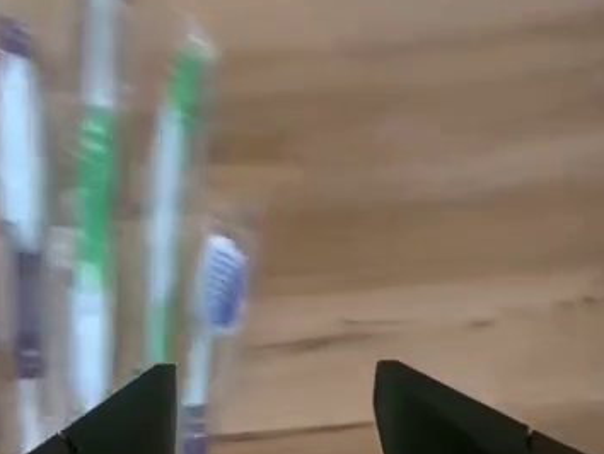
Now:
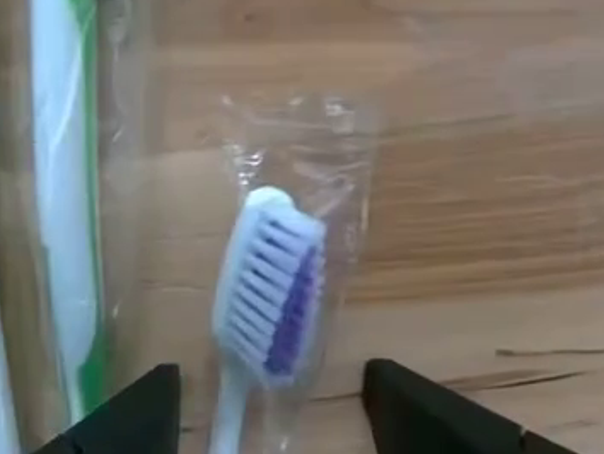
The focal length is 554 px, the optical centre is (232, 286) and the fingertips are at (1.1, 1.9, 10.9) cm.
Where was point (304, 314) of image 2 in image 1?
[238, 299]
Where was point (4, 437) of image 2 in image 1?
[105, 371]
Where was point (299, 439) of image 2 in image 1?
[240, 369]
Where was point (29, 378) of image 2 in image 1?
[131, 325]
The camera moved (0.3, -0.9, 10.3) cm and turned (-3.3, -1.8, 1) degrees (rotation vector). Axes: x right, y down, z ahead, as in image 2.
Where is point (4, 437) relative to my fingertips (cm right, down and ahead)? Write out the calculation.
Match in image 1: (105, 371)
Lens distortion: small
Without the rotation = (105, 371) rotated by (3.3, 1.8, -1) degrees = (125, 340)
Shift in x = 125 - 4 = 121 px
Pixels from centre = 125 - 232 = -107 px
Depth = (focal length * move right - pixels from centre * move ahead) / shift = (554 * 0.3 - (-107) * 10.3) / 121 = (166.2 - (-1102.1)) / 121 = 1268.3 / 121 = 10.5 cm
Right of the camera = (x - centre x) * depth / focal length = (4 - 232) * 10.5 / 554 = -4.3 cm
Down from the camera = (y - centre y) * depth / focal length = (437 - 286) * 10.5 / 554 = 2.9 cm
Offset = (right, down, depth) - fingertips = (-4.3, 2.9, 10.5) - (1.1, 1.9, 10.9) = (-5.4, 1.0, -0.4) cm
Between the fingers? no
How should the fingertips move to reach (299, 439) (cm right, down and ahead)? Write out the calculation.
Match in image 1: (240, 369)
Lens distortion: small
Without the rotation = (240, 369) rotated by (3.3, 1.8, -1) degrees = (258, 336)
Shift in y = 336 - 439 = -103 px
Pixels from centre = 336 - 286 = 50 px
Depth = (focal length * move down - pixels from centre * move ahead) / shift = (554 * (-0.9) - 50 * 10.3) / (-103) = (-498.6 - 515) / (-103) = -1013.6 / (-103) = 9.8 cm
Right of the camera = (x - centre x) * depth / focal length = (299 - 232) * 9.8 / 554 = 1.2 cm
Down from the camera = (y - centre y) * depth / focal length = (439 - 286) * 9.8 / 554 = 2.7 cm
Offset = (right, down, depth) - fingertips = (1.2, 2.7, 9.8) - (1.1, 1.9, 10.9) = (0.1, 0.8, -1.1) cm
Between the fingers? yes
